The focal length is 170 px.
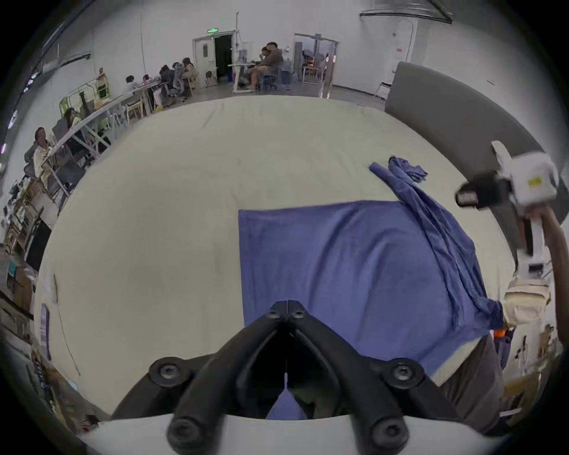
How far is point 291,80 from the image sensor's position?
4058 millimetres

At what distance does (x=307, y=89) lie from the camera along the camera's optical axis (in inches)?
155.55

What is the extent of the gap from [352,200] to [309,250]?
0.154 metres

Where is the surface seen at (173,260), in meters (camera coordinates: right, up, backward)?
(-0.175, -0.051, -0.226)

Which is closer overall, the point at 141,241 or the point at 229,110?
the point at 141,241

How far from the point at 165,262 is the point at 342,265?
27.9 centimetres

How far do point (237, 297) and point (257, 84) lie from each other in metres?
4.511

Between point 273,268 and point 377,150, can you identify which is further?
point 377,150

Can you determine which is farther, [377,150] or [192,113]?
[192,113]

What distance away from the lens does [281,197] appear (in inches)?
12.51

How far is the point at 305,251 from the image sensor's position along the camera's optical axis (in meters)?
0.253

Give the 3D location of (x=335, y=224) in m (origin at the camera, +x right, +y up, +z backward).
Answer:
(0.087, 0.007, -0.285)

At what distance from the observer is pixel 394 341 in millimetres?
174

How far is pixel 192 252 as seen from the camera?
23.8 centimetres

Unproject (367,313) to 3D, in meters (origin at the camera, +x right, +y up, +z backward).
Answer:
(0.117, -0.121, -0.201)

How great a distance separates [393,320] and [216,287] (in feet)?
0.856

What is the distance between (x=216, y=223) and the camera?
27.4 centimetres

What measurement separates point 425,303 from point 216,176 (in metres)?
0.483

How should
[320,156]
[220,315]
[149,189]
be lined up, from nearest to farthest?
[220,315], [149,189], [320,156]

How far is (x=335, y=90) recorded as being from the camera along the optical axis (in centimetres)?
444.7

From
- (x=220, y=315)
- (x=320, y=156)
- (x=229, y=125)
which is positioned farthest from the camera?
(x=229, y=125)

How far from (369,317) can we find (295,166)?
0.339 m

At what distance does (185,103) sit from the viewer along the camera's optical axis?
2777 millimetres
